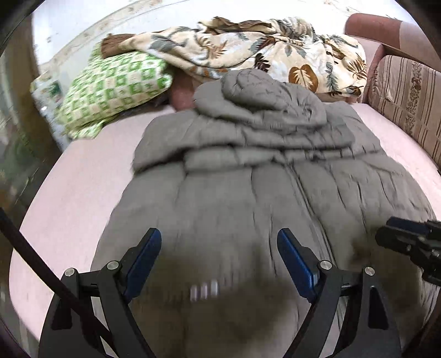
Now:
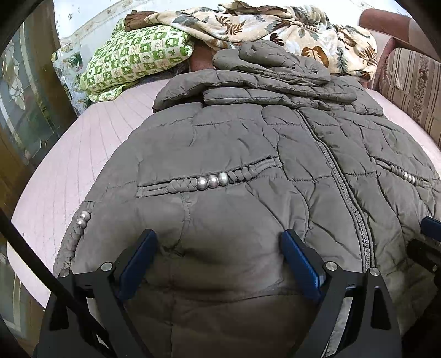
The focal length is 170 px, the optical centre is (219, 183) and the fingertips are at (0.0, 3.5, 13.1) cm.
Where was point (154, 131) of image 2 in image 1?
[135, 218]
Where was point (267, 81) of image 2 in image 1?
[257, 138]
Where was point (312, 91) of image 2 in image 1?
[307, 143]
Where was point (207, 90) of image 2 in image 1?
[188, 152]
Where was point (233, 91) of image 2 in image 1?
[218, 154]
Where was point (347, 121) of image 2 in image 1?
[345, 178]
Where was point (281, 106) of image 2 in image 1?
[273, 168]
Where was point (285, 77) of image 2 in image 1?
[277, 128]
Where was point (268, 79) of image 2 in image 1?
[257, 134]
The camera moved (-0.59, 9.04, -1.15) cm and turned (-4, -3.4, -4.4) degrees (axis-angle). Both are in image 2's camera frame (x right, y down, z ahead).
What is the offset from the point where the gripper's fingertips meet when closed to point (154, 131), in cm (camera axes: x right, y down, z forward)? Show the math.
Match in image 1: (135, 218)
Lens distortion: too large to triangulate
Estimated depth ≈ 21.0 cm
Right of the camera ≈ -8.8 cm
Down from the camera ≈ -7.1 cm
Offset = (right, down, depth) - fingertips = (-8.8, -7.1, 21.0) - (0.0, 3.5, 13.1) = (-8.8, -10.6, 7.9) cm
If I closed now, would that point be between the fingertips? no
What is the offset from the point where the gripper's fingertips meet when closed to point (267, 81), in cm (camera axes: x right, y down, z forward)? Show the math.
Match in image 1: (257, 138)
Lens distortion: too large to triangulate
Estimated depth ≈ 23.1 cm
Right of the camera ≈ 7.7 cm
Down from the camera ≈ -16.5 cm
Offset = (right, down, depth) - fingertips = (7.7, -16.5, 23.1) - (0.0, 3.5, 13.1) = (7.7, -20.0, 10.0) cm
If I closed now, would that point be between the fingertips? no
